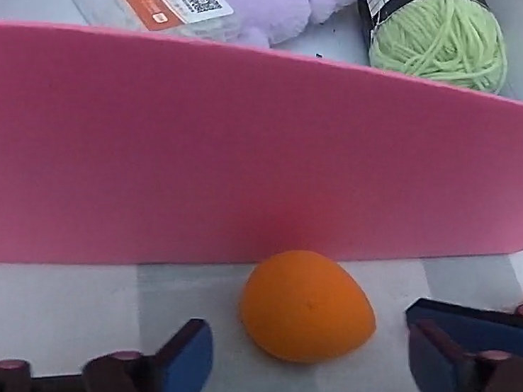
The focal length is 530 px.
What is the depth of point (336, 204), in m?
0.18
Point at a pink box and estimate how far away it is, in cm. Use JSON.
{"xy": [232, 168], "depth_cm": 15.3}
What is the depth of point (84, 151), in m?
0.13
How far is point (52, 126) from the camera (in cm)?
12.0
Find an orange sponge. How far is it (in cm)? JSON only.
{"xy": [307, 306], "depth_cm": 17.6}
